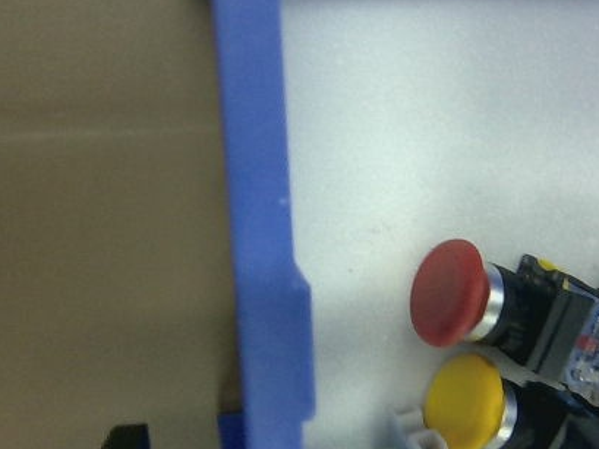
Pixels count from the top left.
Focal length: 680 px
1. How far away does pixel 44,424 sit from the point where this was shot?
Somewhere near 25.1 centimeters.
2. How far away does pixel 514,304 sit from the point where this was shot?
Somewhere near 23.9 centimeters.
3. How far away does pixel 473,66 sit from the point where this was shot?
Somewhere near 24.8 centimeters.
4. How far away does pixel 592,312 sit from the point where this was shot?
Somewhere near 24.0 centimeters.
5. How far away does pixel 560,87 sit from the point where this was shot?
Somewhere near 25.8 centimeters.
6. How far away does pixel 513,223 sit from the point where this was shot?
Somewhere near 26.7 centimeters.
